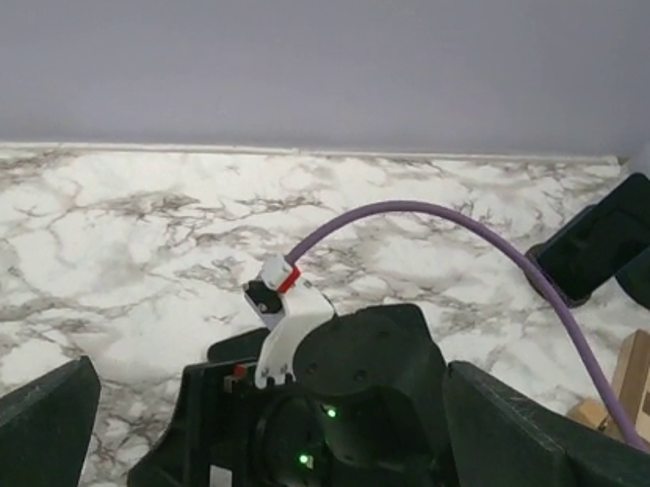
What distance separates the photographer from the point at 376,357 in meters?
0.29

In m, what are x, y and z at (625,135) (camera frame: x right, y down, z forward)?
(0.443, -0.157, 0.941)

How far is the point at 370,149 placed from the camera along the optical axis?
0.81 m

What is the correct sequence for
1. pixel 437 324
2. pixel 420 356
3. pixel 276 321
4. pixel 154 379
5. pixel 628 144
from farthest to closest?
pixel 628 144 → pixel 437 324 → pixel 154 379 → pixel 276 321 → pixel 420 356

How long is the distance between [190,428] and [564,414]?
45.2 centimetres

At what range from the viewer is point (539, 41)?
0.74 m

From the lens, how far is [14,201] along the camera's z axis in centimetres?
59.9

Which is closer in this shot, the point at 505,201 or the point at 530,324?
the point at 530,324

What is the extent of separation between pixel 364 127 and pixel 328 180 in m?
0.09

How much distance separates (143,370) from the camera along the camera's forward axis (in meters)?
0.53

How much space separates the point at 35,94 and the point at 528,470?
0.63m

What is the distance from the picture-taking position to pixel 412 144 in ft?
2.71

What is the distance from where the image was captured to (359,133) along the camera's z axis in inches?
30.84

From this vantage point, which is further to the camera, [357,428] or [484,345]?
[484,345]

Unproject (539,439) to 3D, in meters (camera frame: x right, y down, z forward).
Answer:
(0.033, 0.030, 0.093)

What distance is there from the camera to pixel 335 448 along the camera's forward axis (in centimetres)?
30.8

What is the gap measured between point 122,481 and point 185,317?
0.16m

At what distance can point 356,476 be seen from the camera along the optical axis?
0.33m

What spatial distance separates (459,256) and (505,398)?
641 mm

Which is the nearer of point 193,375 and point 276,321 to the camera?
point 193,375

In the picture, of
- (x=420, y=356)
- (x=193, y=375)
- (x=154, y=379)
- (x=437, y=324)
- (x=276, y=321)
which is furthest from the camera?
(x=437, y=324)

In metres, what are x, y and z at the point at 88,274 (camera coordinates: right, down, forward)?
(-0.226, 0.030, 0.575)

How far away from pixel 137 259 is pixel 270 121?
233mm
